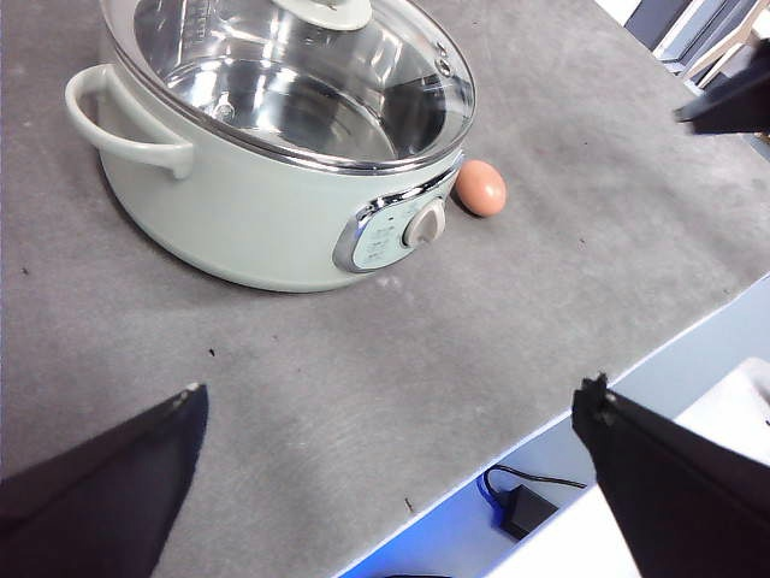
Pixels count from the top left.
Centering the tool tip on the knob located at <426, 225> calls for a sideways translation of 2.2 cm to the right.
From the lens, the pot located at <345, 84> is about 45.7 cm away.
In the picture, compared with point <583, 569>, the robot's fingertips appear higher.
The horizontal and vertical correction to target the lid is 7.8 cm to the left and 6.8 cm up.
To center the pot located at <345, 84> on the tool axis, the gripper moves 4.0 cm to the left and 7.2 cm up.
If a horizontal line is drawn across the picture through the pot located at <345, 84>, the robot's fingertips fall below it.
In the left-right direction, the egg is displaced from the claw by 8.0 cm to the right.
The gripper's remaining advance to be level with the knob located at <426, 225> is 24.5 cm.
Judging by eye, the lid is 46.0 cm from the camera.
